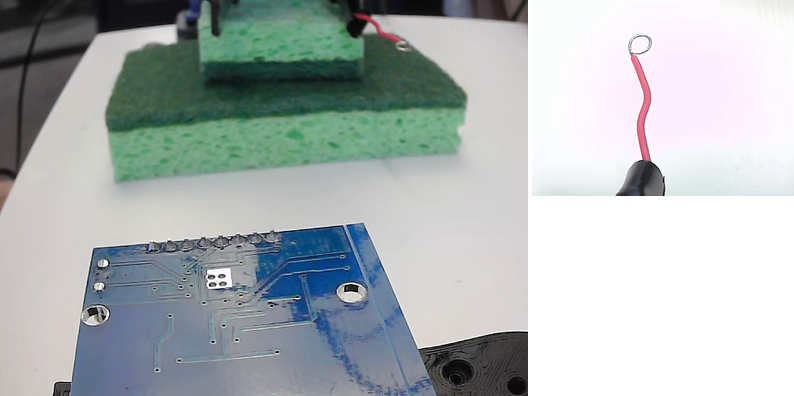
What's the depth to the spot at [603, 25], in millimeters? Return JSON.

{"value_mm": 278}

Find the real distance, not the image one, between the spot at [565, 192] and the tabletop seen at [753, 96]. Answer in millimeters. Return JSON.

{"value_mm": 137}

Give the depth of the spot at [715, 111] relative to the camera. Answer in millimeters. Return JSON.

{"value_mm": 247}

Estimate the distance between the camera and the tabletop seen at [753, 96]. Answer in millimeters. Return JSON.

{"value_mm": 250}

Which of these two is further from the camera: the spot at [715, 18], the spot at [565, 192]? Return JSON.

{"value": "spot at [715, 18]"}

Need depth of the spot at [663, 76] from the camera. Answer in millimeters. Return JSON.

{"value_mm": 259}

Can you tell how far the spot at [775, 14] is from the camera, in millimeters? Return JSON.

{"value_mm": 276}

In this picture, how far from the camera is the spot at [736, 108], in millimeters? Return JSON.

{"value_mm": 247}

